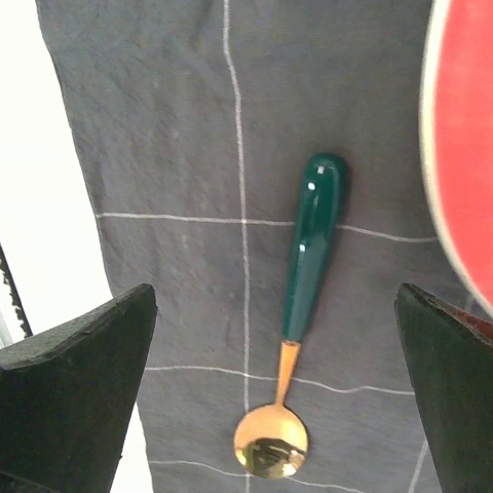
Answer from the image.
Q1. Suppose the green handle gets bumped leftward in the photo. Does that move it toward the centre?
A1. yes

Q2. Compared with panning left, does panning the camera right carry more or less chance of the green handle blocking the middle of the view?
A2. more

